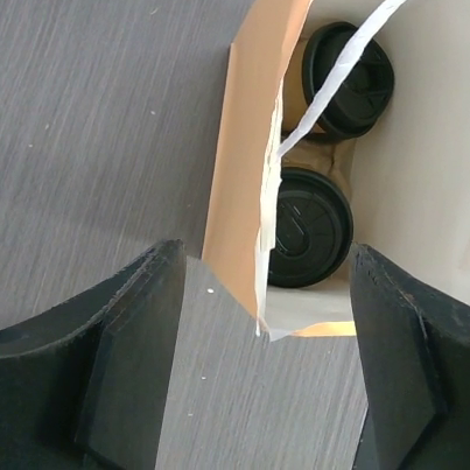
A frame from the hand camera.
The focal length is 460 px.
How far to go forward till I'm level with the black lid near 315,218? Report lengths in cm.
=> about 10.3 centimeters
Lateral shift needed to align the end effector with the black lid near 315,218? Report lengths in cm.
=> right: 3.1 centimeters
